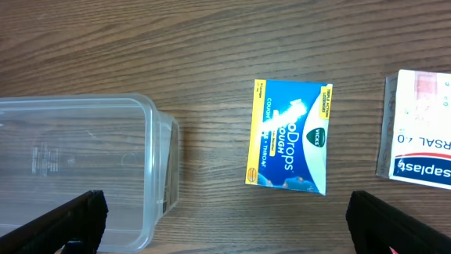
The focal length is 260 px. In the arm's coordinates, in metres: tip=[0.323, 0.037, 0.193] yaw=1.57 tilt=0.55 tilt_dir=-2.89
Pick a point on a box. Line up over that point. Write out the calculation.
Box: pixel (292, 103)
Where the gripper would land: (249, 162)
Offset right in the image: about 0.046 m
Offset up in the image: about 0.061 m
Image right, in the arm's axes = (cos(yaw), sin(yaw)) = (cos(1.57), sin(1.57)) = (0.001, 1.000)
Image up, in the arm's axes = (-sin(yaw), cos(yaw)) = (-1.000, 0.001)
Move = offset right * image right + offset up * image up = 0.046 * (0.001, 1.000) + 0.061 * (-1.000, 0.001) = (-0.061, 0.046) m
Goal = tip + move = (0.323, 0.037) + (-0.061, 0.046) = (0.262, 0.083) m
Distance to move = sqrt((-0.061)^2 + 0.046^2) = 0.076 m
Lined up to begin with (within 0.02 m)? 0.076 >= 0.02, so no
